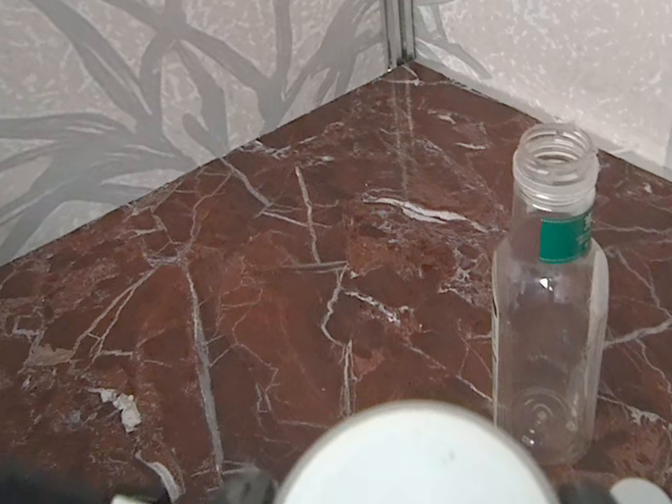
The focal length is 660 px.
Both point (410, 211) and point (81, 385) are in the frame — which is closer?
point (81, 385)

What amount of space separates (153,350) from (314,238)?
0.155 meters

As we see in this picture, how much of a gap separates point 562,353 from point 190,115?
52.4 centimetres

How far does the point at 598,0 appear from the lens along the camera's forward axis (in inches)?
23.67

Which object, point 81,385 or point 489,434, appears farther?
point 81,385

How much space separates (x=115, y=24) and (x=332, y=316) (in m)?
0.355

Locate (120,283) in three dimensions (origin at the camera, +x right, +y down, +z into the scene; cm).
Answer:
(-17.9, 1.9, 60.1)

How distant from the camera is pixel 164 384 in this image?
1.698 ft

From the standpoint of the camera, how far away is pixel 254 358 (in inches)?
20.44

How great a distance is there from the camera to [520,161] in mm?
319

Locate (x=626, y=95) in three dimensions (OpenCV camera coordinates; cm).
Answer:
(29.5, -14.7, 63.0)

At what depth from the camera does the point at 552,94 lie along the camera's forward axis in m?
0.708

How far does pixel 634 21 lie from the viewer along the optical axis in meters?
0.581

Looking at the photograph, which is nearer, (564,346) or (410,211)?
(564,346)

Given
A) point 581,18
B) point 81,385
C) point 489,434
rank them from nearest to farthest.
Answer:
point 489,434, point 81,385, point 581,18

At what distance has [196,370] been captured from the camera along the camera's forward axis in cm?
52.0

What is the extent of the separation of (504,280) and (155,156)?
1.659ft

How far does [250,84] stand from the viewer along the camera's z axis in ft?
2.547

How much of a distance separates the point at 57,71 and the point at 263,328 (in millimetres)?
322

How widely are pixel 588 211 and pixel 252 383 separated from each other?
0.917 ft

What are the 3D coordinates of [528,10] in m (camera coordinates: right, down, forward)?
(0.211, -0.245, 0.675)

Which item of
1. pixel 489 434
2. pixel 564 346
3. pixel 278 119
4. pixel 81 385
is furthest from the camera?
pixel 278 119

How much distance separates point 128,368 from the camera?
533 millimetres
